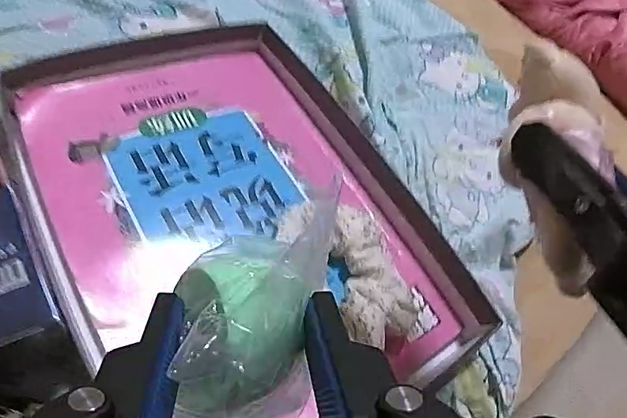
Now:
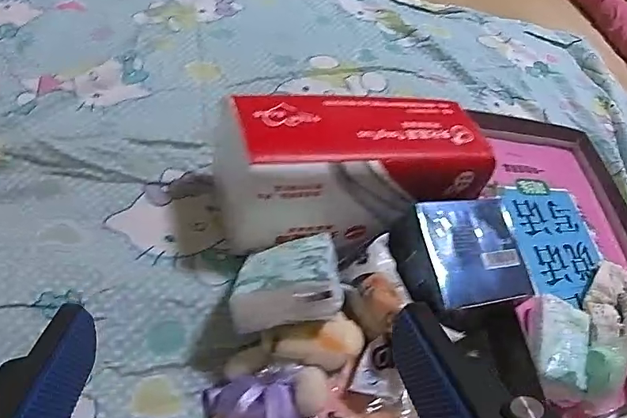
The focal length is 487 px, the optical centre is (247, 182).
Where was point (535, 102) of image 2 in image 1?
[205, 4]
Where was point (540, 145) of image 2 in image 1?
[196, 59]
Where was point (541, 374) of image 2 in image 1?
out of view
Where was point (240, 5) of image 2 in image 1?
out of view
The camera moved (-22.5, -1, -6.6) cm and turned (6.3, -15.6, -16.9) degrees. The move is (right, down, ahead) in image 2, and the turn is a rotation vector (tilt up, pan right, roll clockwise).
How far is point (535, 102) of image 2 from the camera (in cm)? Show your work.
In image 1: (205, 4)
Lens distortion: too large to triangulate
Depth ~ 51.5 cm
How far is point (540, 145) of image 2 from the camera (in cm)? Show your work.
In image 1: (196, 59)
Lens distortion: too large to triangulate
Depth ~ 45.2 cm
